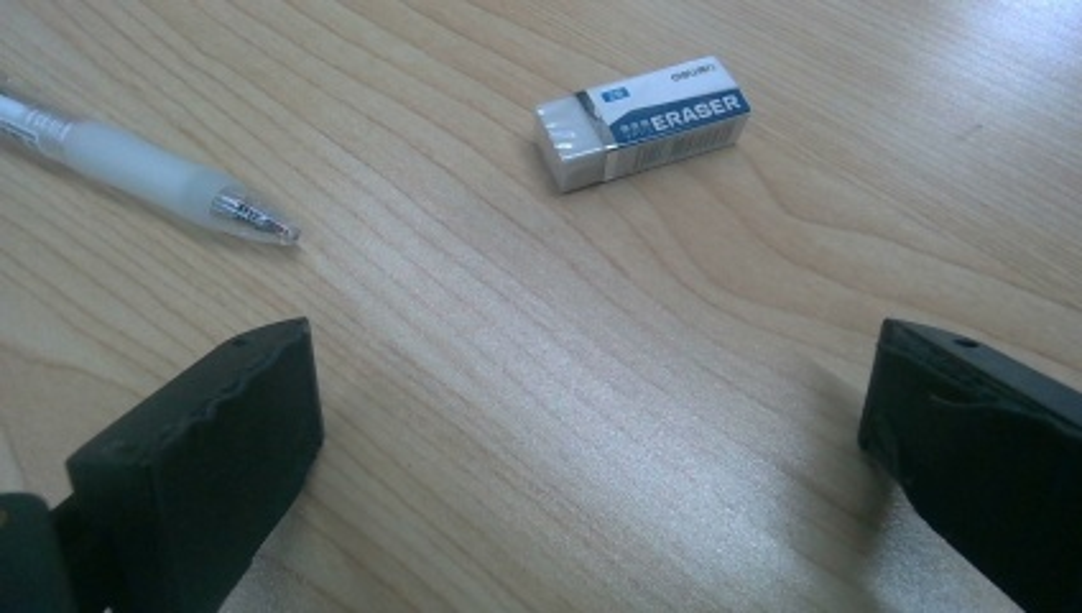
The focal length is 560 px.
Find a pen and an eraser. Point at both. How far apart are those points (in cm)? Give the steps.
Pen: at (103, 151), depth: about 11.4 cm
Eraser: at (641, 121), depth: about 11.5 cm
Offset in the image plane: about 11.1 cm
Depth offset = 11.5 - 11.4 = 0.1 cm
Straight-line distance = sqrt(offset in the image plane^2 + depth offset^2) = sqrt(11.1^2 + 0.1^2) = 11.1 cm
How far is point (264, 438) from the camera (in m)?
0.07
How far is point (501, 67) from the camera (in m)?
0.14
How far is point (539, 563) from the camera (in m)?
0.09
